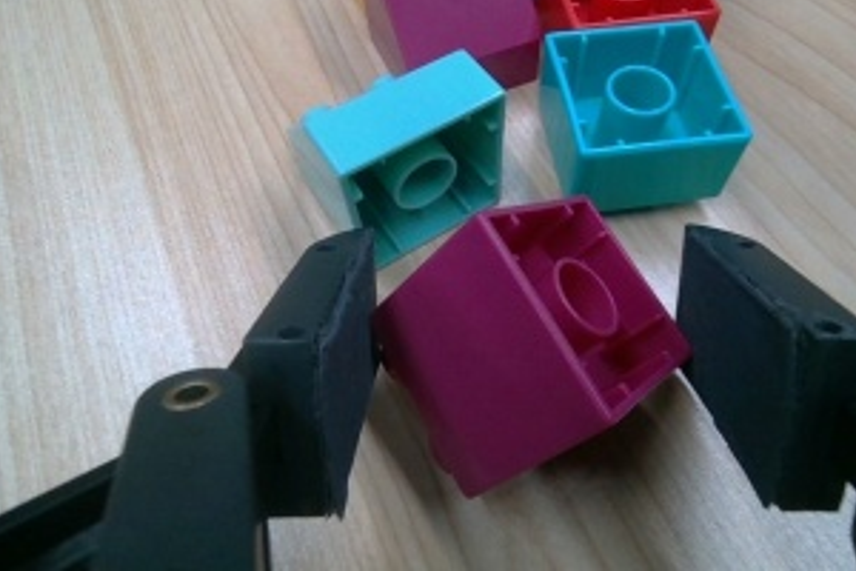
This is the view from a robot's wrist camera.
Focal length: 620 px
The real width of the magenta plastic block at pixel <532, 341> is roughly 0.035 meters.
